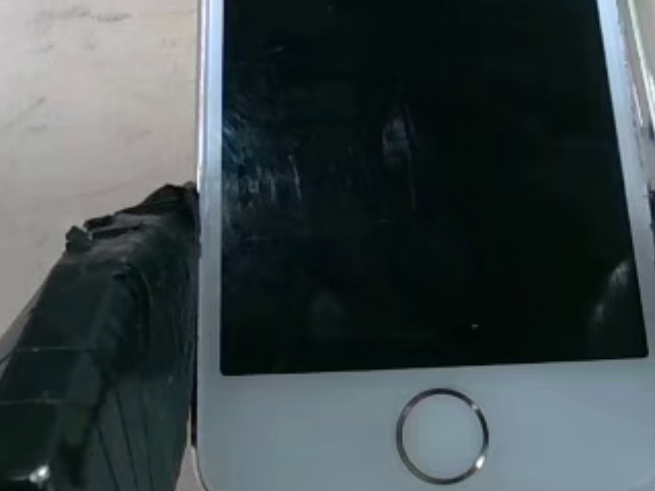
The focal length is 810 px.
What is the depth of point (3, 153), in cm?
11.3
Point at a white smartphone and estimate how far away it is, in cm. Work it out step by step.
Location: (432, 335)
Opposite edges: (199, 101), (629, 96)
Span in pixels = sqrt((629 - 199)^2 + (101 - 96)^2) = 430 px
Physical span: about 5.6 cm
Distance = focal length * physical span / span in pixels = 810 * 5.6 / 430 = 10.5 cm
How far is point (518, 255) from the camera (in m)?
0.099
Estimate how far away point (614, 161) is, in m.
0.103
